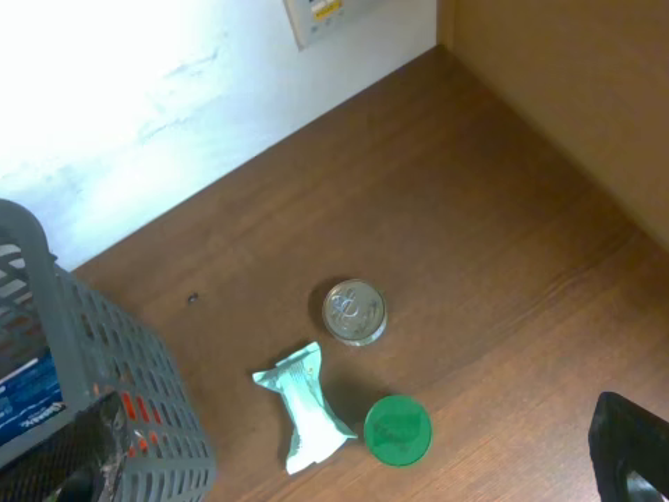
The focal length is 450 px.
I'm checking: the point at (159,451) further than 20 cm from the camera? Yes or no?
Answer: yes
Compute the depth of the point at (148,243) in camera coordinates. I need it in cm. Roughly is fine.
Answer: Estimated at 66 cm.
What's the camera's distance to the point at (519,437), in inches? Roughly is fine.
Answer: It's roughly 19 in from the lens.
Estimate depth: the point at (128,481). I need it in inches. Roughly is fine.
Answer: Approximately 12 in.
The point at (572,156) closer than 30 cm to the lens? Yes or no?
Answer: no
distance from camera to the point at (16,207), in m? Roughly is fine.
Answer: The depth is 0.37 m.
